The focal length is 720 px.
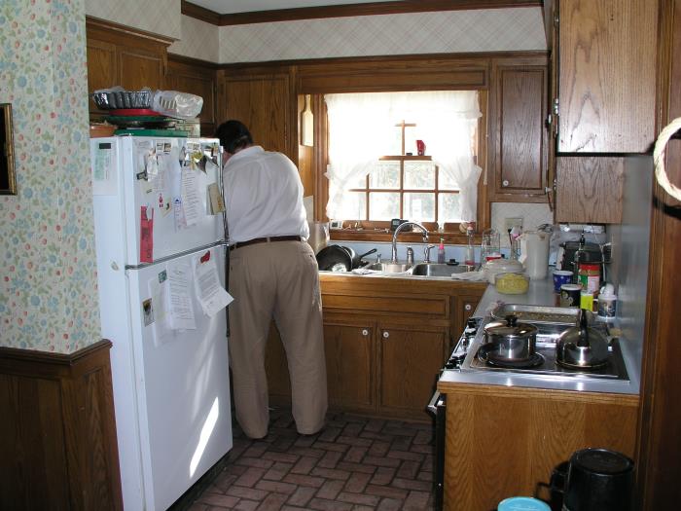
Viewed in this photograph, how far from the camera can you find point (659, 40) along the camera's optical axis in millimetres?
1626

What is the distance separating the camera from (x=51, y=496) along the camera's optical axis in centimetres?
254

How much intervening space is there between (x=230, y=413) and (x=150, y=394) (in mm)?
739

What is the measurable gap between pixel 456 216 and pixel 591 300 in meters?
1.52

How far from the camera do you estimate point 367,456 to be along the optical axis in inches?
135

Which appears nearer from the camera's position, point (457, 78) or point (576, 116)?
point (576, 116)

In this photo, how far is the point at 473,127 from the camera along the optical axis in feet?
14.0

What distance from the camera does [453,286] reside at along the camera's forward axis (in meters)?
3.71

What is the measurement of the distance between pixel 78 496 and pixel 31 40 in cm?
154

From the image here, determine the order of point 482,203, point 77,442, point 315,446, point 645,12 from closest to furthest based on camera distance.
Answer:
point 645,12
point 77,442
point 315,446
point 482,203

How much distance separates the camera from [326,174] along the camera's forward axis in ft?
15.0

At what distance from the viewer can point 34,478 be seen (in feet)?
8.38

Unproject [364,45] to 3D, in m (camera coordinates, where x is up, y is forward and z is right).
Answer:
(1.22, 4.14, 0.14)

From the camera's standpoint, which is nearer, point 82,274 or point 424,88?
point 82,274

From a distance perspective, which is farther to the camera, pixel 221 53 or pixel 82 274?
pixel 221 53

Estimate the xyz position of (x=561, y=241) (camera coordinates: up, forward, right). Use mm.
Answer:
(77, 4031, 1245)

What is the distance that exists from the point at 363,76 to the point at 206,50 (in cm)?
95

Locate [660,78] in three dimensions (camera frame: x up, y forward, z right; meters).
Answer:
(0.40, 1.60, 0.71)

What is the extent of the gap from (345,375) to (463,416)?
184 cm

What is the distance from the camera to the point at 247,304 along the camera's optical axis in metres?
3.42

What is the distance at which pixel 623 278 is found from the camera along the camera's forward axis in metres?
2.61

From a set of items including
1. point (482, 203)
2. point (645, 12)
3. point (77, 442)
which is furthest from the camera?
point (482, 203)

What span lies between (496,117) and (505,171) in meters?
0.31
